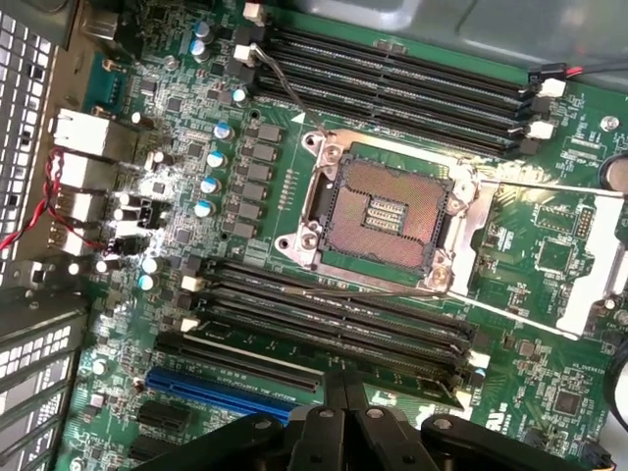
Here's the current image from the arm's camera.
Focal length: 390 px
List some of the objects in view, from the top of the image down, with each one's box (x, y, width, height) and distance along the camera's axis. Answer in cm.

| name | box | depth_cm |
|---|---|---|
| green motherboard | [57, 0, 571, 471] | 19.5 |
| black RAM slot | [272, 27, 254, 73] | 19.6 |
| black RAM slot | [270, 46, 260, 73] | 19.4 |
| red and black wire | [566, 62, 62, 16] | 18.4 |
| black RAM slot | [284, 68, 228, 71] | 19.7 |
| black RAM slot | [261, 85, 249, 72] | 19.8 |
| red and black wire | [0, 147, 102, 104] | 18.4 |
| metal CPU socket | [320, 155, 132, 118] | 20.3 |
| black RAM slot | [213, 259, 262, 81] | 20.4 |
| black RAM slot | [212, 281, 258, 73] | 20.5 |
| black RAM slot | [211, 300, 255, 68] | 20.5 |
| black RAM slot | [215, 311, 237, 70] | 20.8 |
| black RAM slot | [154, 332, 166, 60] | 20.2 |
| blue PCIe slot | [145, 367, 151, 57] | 20.3 |
| black RAM slot | [136, 400, 54, 32] | 20.5 |

